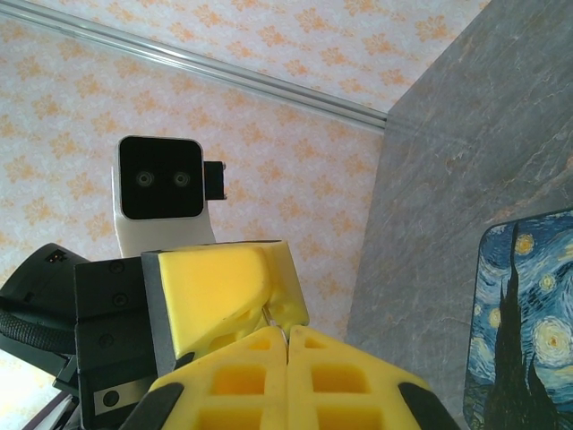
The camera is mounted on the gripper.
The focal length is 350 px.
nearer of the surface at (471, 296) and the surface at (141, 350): the surface at (141, 350)
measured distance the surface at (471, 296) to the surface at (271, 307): 12.2 inches
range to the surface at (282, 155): 31.4 inches
